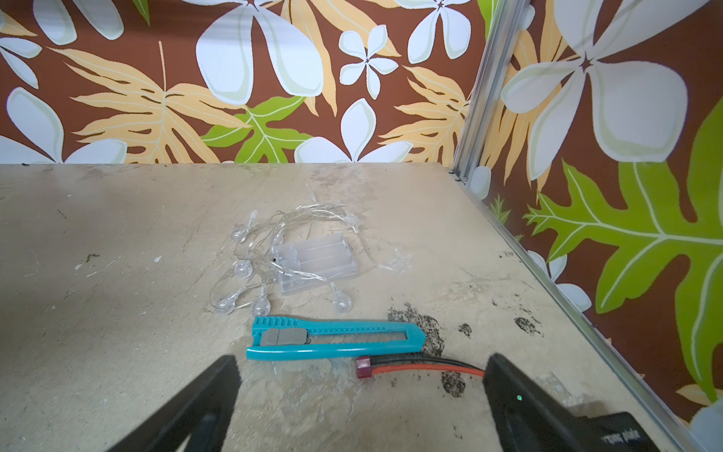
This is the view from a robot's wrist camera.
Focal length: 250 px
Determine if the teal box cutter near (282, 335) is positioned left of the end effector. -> yes
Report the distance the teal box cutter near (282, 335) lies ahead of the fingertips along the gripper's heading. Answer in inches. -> 3.2 in
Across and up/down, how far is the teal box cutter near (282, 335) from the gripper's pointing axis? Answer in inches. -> left by 2.5 in and down by 2.9 in
